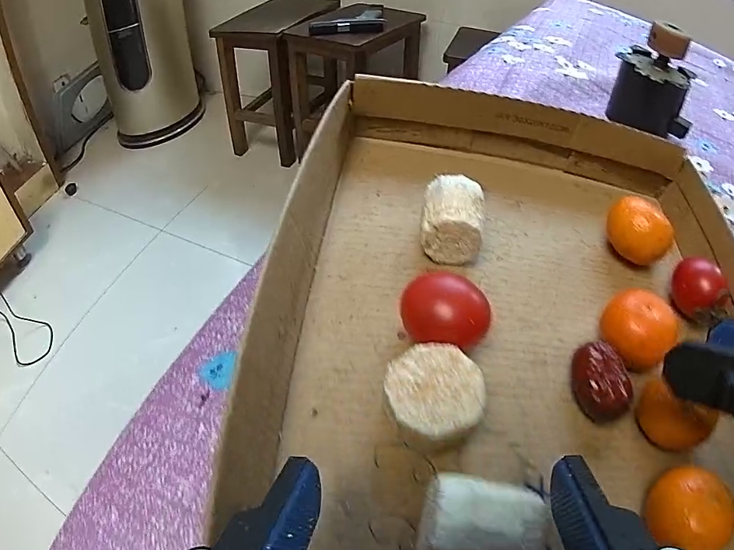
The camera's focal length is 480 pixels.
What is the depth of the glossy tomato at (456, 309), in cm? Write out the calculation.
Actual size ≈ 3.2 cm
Edge pixels: (400, 301), (491, 315)
Size in pixels = √((491 - 400)² + (315 - 301)²) = 92 px
Distance from the camera = focal length × actual size / size in pixels = 480 × 3.2 / 92 = 16.7 cm
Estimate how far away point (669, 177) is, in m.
0.257
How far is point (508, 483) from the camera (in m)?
0.155
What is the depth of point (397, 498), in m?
0.148
